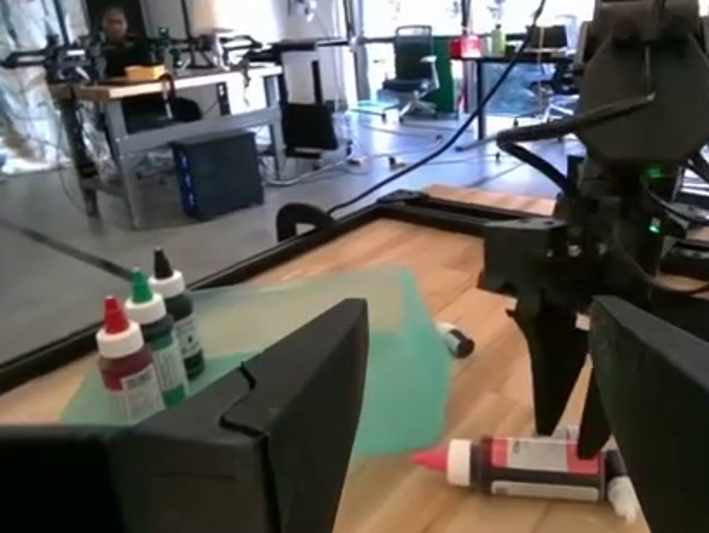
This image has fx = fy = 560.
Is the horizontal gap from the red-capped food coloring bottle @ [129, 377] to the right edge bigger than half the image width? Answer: Yes
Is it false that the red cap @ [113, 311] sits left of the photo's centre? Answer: No
